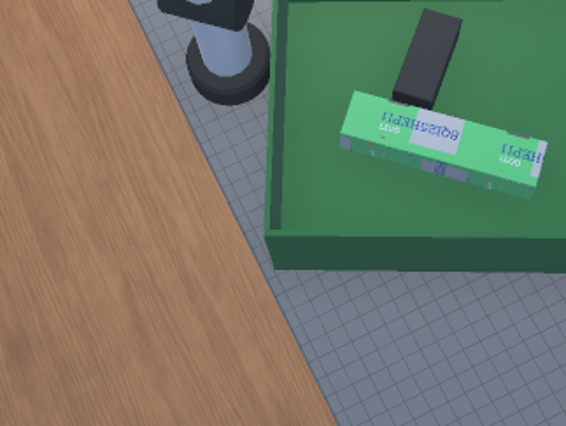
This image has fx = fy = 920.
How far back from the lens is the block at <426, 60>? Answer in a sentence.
I'd estimate 90.5 centimetres.
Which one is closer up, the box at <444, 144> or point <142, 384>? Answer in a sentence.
The box at <444, 144> sits closer.
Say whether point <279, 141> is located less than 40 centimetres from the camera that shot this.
No.
